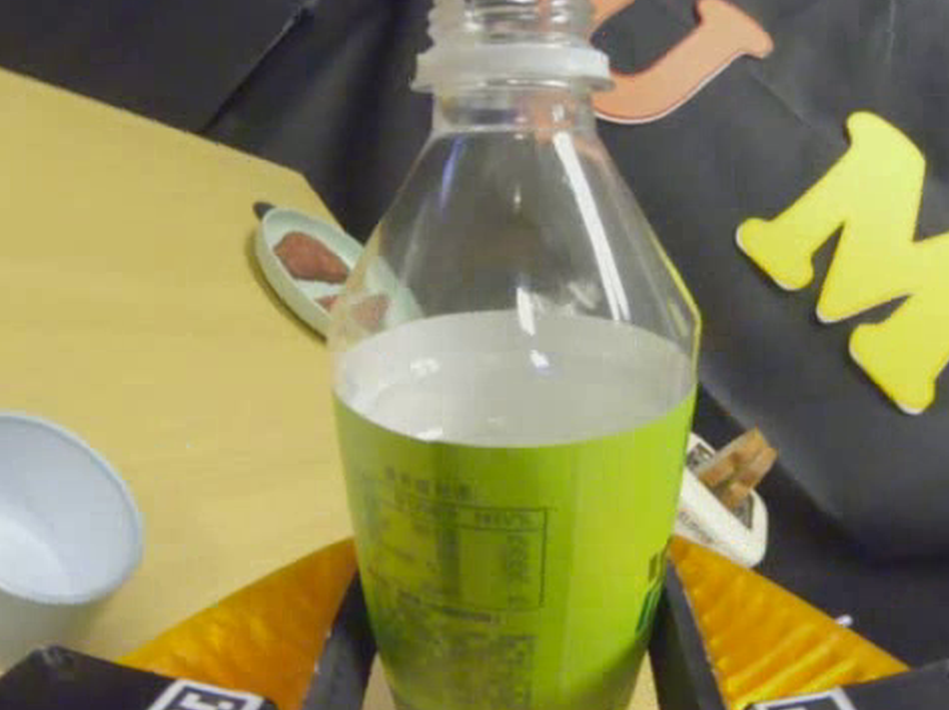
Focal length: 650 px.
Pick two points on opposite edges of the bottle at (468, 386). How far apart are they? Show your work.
True size ~ 5.8 cm
Opposite edges: (335, 386), (695, 386)
Size in pixels = 695 - 335 = 360 px
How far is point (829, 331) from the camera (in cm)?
71.4
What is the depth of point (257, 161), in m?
0.863
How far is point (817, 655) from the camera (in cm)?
8.3
